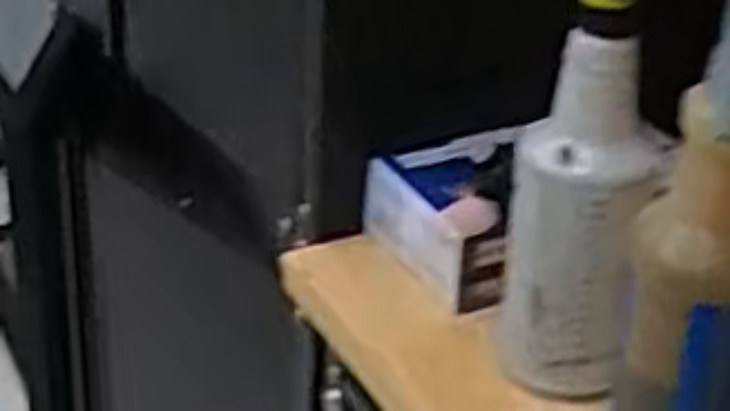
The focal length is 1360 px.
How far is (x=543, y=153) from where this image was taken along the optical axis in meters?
0.785

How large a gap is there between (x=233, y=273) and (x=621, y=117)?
1.824 ft

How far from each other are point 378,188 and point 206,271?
347 millimetres

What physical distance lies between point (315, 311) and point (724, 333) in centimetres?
38.5

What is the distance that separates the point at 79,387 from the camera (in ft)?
5.181

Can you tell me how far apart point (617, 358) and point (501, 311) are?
10.8cm

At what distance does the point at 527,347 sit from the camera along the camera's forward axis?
2.728ft

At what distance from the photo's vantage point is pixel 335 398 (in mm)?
1009

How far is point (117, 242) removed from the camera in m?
1.351

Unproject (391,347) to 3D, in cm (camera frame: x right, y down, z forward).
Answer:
(1.8, 9.2, 89.3)

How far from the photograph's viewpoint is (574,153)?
76.9 centimetres

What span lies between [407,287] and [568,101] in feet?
0.654

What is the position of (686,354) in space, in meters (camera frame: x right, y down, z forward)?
(0.163, 0.076, 0.682)

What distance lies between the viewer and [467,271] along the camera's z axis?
0.907 meters

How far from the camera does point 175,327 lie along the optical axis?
4.525ft

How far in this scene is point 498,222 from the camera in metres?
0.895

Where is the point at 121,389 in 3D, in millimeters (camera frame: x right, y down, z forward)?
(-260, 198, 1504)

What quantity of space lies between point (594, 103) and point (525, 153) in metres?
0.053
